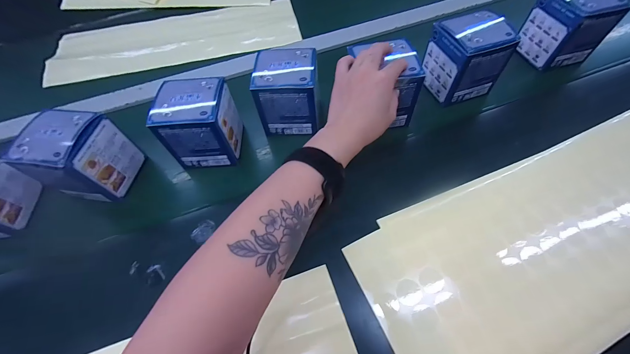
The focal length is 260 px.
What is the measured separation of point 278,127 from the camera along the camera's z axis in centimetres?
38.9

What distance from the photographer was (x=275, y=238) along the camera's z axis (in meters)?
0.176

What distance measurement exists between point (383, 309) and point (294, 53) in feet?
1.075

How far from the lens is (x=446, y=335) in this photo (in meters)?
0.252

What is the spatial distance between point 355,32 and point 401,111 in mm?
282

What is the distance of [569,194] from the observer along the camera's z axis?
321 millimetres

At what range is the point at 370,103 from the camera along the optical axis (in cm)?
27.3

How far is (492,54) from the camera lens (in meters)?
0.351

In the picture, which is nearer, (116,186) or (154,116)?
(154,116)

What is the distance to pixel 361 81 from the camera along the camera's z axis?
0.921 feet

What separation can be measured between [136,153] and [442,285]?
1.394 ft

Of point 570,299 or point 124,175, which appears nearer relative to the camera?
point 570,299

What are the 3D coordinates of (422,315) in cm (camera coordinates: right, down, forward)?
(10.6, 13.7, 26.2)

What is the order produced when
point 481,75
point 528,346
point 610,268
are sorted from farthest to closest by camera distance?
point 481,75 → point 610,268 → point 528,346

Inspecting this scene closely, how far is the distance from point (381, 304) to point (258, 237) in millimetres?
170

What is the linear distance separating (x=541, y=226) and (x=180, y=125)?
0.435 meters

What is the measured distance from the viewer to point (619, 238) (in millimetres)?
281

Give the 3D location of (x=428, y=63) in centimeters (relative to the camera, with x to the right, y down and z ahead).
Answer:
(17.8, -17.9, 41.7)

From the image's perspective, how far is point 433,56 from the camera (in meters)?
0.398

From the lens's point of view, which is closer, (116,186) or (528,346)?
(528,346)

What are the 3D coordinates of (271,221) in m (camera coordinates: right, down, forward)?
(-0.030, 0.030, 0.180)

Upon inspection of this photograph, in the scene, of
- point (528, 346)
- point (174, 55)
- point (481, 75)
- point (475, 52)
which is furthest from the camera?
point (174, 55)
